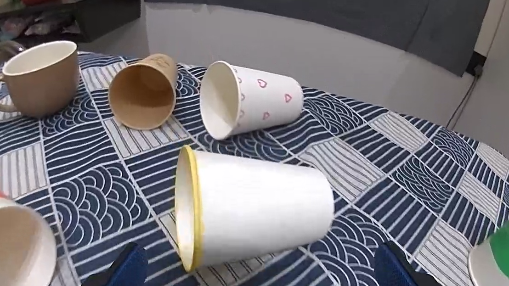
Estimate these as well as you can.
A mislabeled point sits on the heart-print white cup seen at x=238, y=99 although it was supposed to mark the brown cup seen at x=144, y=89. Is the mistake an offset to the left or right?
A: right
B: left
A: right
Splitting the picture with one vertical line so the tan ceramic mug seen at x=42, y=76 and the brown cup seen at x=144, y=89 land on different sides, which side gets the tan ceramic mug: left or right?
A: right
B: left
B: left
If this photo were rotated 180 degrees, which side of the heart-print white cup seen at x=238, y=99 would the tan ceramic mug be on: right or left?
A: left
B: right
B: right
